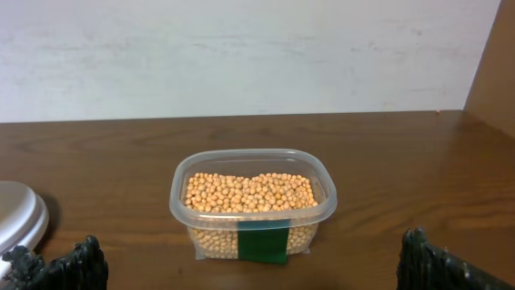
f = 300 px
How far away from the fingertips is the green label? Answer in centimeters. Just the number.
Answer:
18.4
